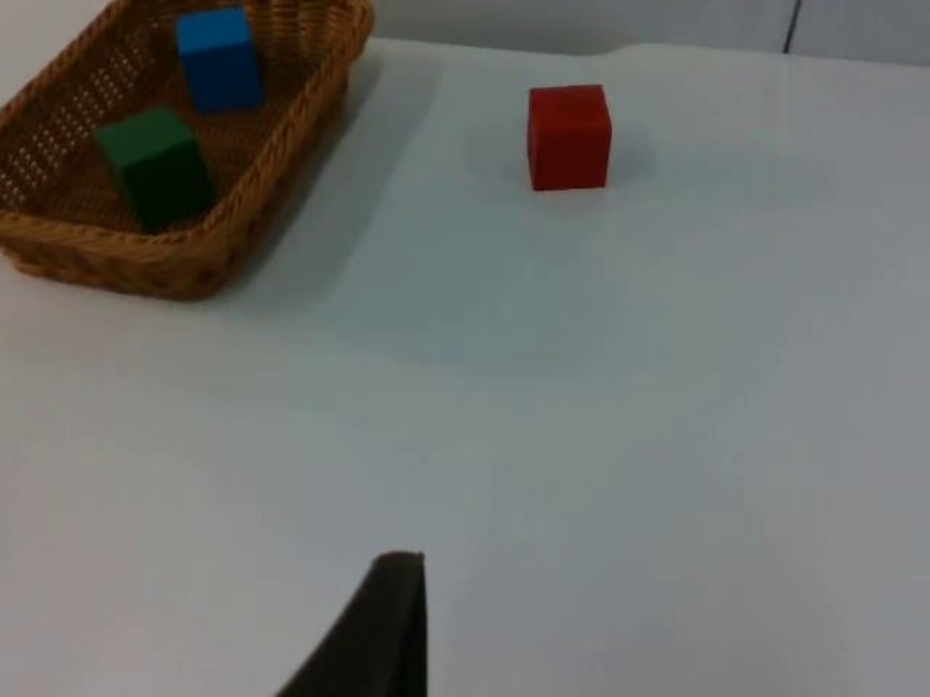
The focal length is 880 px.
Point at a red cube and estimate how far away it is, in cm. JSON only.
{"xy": [568, 137], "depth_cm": 57.1}
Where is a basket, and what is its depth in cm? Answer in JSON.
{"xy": [147, 265], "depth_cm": 49.0}
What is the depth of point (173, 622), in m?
0.412
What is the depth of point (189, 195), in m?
0.569
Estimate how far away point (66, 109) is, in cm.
60.7
